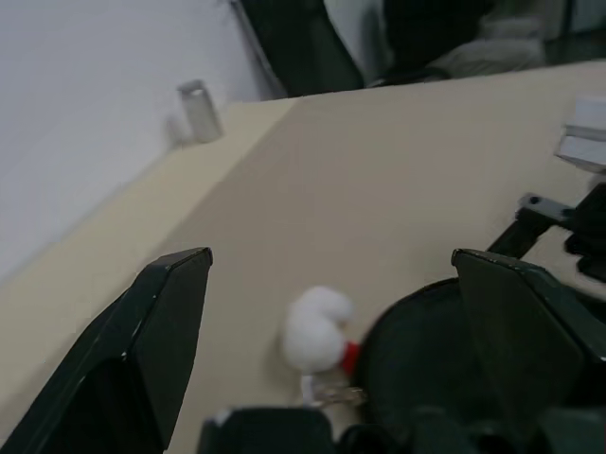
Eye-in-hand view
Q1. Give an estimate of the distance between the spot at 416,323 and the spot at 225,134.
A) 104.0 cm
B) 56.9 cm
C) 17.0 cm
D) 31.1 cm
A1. B

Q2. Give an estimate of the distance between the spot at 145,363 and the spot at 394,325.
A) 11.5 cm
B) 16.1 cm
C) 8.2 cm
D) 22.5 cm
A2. D

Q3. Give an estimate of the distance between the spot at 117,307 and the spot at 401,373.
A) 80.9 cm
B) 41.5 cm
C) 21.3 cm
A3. C

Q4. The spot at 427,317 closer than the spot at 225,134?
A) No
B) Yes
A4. B

